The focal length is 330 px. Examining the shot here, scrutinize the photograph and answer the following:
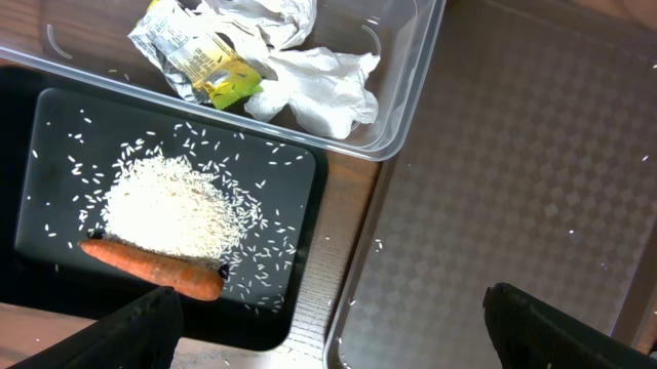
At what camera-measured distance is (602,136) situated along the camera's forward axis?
32.0cm

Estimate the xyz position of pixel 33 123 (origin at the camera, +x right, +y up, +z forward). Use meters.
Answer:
(-0.261, 0.054, 0.289)

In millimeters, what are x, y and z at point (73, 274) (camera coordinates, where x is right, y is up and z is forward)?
(-238, -83, 305)

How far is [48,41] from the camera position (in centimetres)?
28.5

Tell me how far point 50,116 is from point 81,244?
116mm

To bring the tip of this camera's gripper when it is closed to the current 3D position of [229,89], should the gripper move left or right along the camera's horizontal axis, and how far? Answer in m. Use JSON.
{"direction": "left", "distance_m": 0.077}

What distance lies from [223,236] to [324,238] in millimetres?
94

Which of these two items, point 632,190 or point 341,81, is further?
point 632,190

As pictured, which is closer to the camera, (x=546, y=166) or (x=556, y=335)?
(x=556, y=335)

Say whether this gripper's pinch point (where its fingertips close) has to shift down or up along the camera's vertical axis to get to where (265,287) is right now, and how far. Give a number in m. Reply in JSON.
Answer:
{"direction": "down", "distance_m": 0.064}

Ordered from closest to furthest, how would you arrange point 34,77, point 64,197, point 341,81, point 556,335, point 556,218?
point 556,335 → point 341,81 → point 34,77 → point 64,197 → point 556,218

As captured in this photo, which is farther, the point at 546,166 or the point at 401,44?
the point at 546,166

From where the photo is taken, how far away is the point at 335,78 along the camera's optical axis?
252 millimetres

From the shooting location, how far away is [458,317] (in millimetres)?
330

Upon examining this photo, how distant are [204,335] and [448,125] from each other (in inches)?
11.67

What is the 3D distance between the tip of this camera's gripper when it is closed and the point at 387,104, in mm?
192

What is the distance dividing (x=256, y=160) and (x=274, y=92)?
67 millimetres

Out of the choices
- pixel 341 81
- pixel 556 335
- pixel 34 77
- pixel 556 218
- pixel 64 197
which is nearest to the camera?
pixel 556 335

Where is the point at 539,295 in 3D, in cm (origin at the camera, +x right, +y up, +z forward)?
(21.0, -11.2, 33.3)

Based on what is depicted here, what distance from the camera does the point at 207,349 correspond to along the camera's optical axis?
1.051 ft

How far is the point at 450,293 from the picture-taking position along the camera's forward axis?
1.072ft

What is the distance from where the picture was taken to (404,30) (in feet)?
0.890

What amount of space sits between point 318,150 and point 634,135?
0.308 metres

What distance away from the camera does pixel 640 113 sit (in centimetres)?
31.9

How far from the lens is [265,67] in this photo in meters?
0.265

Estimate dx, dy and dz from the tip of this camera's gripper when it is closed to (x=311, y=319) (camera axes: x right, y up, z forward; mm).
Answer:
(-18, -97, 228)

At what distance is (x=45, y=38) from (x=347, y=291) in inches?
13.77
